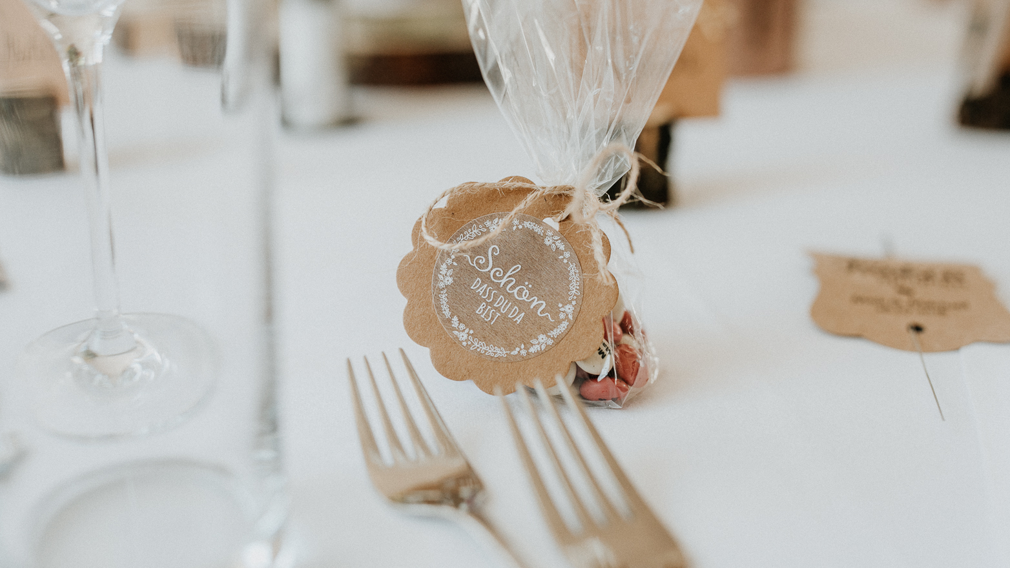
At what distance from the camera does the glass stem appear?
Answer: 0.248 m.
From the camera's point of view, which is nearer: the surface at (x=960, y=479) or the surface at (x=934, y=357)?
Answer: The surface at (x=960, y=479).
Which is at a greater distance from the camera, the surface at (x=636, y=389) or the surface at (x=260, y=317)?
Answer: The surface at (x=636, y=389).
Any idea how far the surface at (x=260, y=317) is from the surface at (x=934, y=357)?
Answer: 0.243 m.
